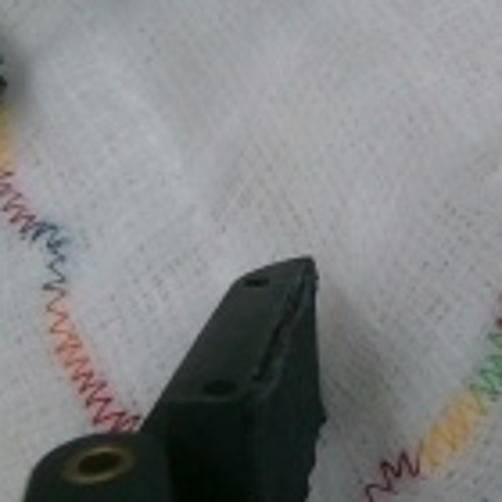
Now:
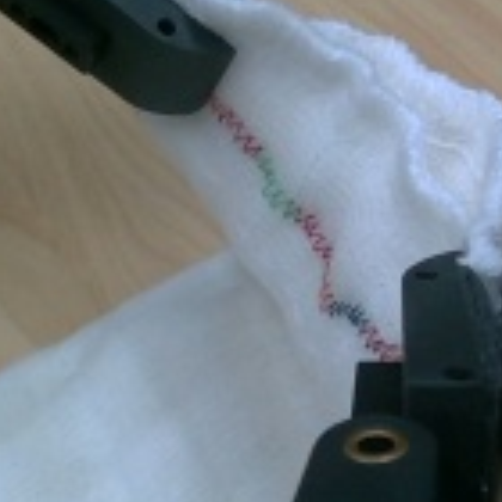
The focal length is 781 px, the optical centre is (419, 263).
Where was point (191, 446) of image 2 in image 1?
out of view
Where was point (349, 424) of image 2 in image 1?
on the gripper
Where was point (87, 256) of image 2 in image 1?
out of view
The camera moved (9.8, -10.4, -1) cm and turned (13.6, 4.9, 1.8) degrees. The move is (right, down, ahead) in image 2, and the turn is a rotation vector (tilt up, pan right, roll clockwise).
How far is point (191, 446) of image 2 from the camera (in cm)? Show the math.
In image 1: out of view, so can't triangulate
Estimated depth ~ 20.0 cm
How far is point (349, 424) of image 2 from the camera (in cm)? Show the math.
In image 1: it moves with the camera, so can't triangulate
Estimated depth ~ 7.2 cm
